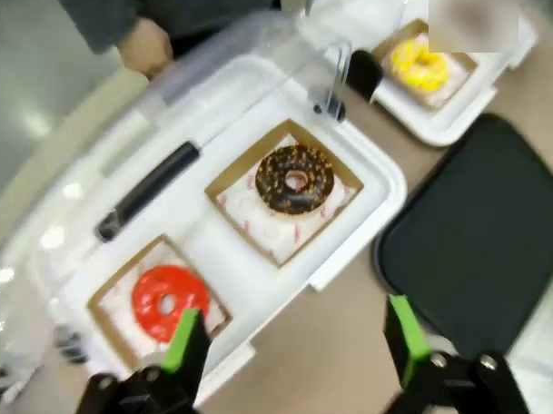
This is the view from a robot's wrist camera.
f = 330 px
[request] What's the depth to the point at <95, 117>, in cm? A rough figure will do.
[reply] roughly 121 cm
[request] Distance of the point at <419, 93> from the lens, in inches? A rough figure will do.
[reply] roughly 17 in
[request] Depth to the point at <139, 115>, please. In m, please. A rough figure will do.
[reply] roughly 0.24 m
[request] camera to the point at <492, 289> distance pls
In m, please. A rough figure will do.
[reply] roughly 0.38 m
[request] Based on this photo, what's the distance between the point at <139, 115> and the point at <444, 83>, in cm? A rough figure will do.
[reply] roughly 43 cm
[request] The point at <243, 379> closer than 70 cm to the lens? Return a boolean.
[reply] true
